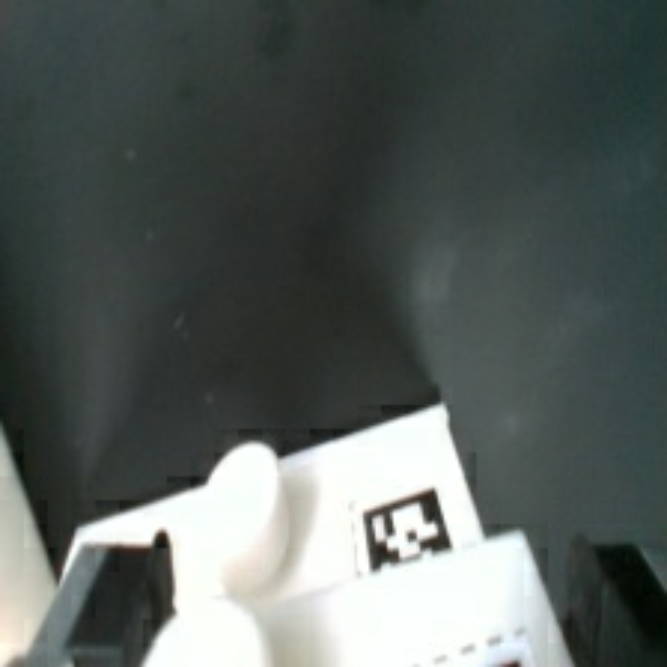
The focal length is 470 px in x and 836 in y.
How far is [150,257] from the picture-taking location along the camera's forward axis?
123 millimetres

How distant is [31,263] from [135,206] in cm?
2.8

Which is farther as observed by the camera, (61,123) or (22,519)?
(22,519)

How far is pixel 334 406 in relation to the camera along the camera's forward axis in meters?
0.139

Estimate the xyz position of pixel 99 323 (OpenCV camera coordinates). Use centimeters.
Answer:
(-6.3, -0.1, 12.6)

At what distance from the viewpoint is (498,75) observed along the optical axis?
12.2cm

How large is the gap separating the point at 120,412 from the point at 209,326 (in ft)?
0.096

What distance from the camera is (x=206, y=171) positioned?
0.392ft

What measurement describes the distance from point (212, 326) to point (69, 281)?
36 millimetres

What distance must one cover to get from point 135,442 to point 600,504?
0.489 feet

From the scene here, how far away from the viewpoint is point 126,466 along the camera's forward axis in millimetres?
136

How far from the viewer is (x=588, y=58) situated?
0.123 meters

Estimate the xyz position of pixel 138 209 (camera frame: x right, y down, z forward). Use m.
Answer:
(-0.051, -0.017, 0.120)

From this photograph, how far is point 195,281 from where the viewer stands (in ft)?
0.413

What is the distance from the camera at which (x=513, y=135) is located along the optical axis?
0.126 m

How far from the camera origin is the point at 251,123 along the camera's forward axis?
118 millimetres

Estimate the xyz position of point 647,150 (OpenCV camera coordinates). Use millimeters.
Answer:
(86, -28, 131)

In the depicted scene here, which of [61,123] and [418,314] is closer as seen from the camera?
[61,123]

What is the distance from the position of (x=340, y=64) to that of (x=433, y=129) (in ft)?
0.086

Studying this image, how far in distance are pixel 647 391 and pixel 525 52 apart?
7.8 centimetres

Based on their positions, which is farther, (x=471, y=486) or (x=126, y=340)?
(x=471, y=486)
